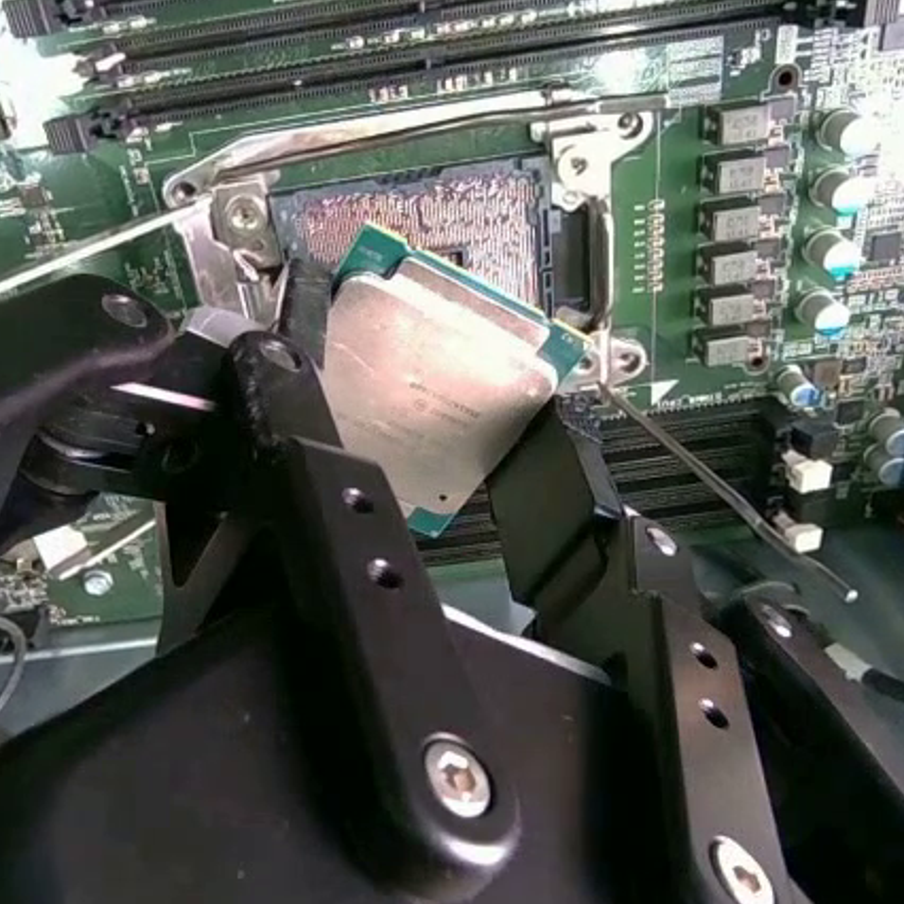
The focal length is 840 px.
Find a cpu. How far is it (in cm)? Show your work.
Position in the image: (442, 383)
Edges: (333, 284), (512, 443)
Size in the image = sqrt((512 - 333)^2 + (443 - 284)^2) = 239 px
Actual size ≈ 4.3 cm
Distance = focal length * actual size / size in the image = 840 * 4.3 / 239 = 15.1 cm
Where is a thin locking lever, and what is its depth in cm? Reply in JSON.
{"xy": [714, 484], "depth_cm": 21.5}
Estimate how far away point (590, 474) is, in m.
0.130
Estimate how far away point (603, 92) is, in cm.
16.9
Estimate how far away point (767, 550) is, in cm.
23.0
